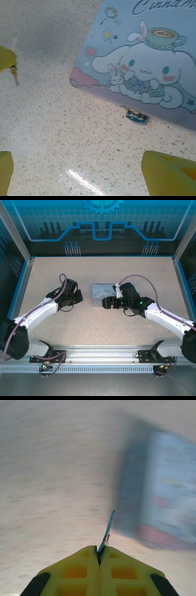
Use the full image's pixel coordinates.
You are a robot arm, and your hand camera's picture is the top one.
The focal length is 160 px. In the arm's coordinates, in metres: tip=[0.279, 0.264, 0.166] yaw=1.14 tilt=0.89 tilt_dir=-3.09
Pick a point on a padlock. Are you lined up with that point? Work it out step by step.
Padlock: at (136, 117)
Where the gripper would land if lowered straight down: (132, 152)
Error right in the image ~ 0.017 m
Error up in the image ~ 0.041 m
Image right, in the arm's axes = (cos(yaw), sin(yaw)) = (cos(1.14), sin(1.14)) = (0.418, 0.909)
Image up, in the arm's axes = (-sin(yaw), cos(yaw)) = (-0.909, 0.418)
Move = error right * image right + error up * image up = 0.017 * (0.418, 0.909) + 0.041 * (-0.909, 0.418) = (-0.030, 0.033) m
Goal = tip + move = (0.279, 0.264) + (-0.030, 0.033) = (0.249, 0.297) m
Distance to move = sqrt((-0.030)**2 + 0.033**2) = 0.045 m
Lined up (within 0.02 m)? 0.045 >= 0.02, so no
